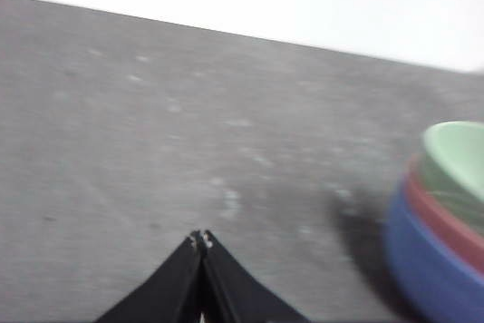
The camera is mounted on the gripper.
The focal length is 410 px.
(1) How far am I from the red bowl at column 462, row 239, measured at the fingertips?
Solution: roughly 0.180 m
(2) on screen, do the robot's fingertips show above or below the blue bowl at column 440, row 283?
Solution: above
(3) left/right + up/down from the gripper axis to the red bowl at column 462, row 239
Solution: right: 0.148 m, down: 0.052 m
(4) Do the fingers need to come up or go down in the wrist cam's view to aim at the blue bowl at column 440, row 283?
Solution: down
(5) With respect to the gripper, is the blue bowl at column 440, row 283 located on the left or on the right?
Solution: right
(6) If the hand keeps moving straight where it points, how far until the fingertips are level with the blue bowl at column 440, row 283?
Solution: roughly 0.093 m
